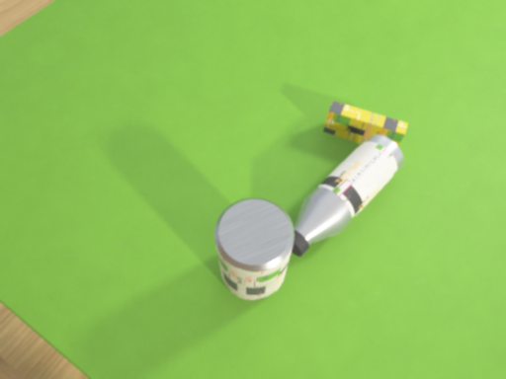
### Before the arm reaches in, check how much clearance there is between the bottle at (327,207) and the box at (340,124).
approx. 0.016 m

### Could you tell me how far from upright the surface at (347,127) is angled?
approx. 0°

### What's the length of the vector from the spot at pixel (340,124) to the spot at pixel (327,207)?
approx. 0.150 m

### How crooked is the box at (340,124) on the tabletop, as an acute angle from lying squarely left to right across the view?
approx. 22°

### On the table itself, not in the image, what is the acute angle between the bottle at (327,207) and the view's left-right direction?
approx. 46°

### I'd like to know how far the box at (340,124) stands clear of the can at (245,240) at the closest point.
approx. 0.189 m

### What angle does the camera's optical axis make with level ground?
approx. 60°

